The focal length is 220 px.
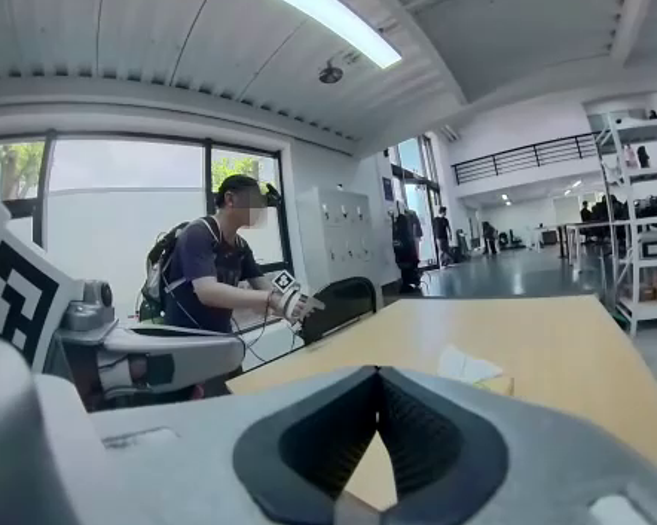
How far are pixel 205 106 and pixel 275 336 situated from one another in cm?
238.4

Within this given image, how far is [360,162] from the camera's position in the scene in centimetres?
331.6

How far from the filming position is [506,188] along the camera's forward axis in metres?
3.319

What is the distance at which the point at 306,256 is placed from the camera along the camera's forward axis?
251.2 centimetres

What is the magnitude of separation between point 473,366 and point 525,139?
4792 millimetres

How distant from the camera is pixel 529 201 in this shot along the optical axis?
3286mm

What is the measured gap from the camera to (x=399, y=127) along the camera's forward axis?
100.56 inches

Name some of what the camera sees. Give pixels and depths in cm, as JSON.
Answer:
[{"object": "tissue", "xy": [467, 362], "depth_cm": 33.0}]

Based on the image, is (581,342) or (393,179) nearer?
(581,342)

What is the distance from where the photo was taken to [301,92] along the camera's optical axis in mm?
2005

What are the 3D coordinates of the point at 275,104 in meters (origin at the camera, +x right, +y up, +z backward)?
(-0.639, 1.681, -2.165)

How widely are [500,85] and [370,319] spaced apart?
2771mm

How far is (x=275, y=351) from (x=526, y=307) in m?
2.290

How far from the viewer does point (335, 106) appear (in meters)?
2.269

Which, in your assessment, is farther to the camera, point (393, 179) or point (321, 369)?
point (393, 179)

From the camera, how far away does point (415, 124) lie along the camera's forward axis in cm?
238.1

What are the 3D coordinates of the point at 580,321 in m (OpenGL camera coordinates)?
(0.738, -0.196, -0.402)

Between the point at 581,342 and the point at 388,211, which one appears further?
the point at 388,211
